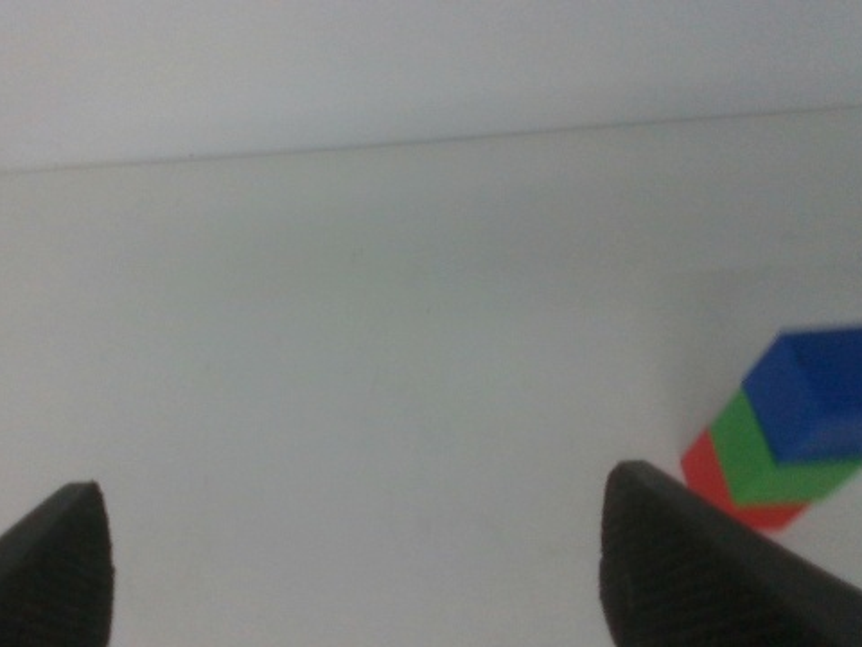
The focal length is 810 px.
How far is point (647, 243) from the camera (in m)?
0.63
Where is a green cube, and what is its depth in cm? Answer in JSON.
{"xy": [765, 482], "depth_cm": 42.5}
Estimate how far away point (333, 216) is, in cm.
65.2
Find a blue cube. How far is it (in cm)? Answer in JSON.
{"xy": [826, 383], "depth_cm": 37.7}
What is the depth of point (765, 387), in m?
0.41
